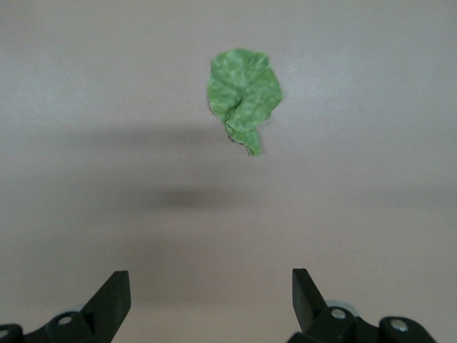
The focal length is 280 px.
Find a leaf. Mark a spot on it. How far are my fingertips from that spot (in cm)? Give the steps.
Where the fingertips would meet: at (211, 273), depth ≈ 16.4 cm
Leaf: at (243, 93), depth ≈ 39.0 cm
Forward = object depth - fingertip depth = 39.0 - 16.4 = 22.6 cm
Right of the fingertips ≈ 2.9 cm
Down from the fingertips ≈ -17.2 cm
Straight-line distance = √(forward² + right² + down²) = √(22.6² + 2.9² + (-17.2)²) = 28.5 cm
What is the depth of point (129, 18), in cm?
38.1
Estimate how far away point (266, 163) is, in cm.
41.3
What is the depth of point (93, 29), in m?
0.39
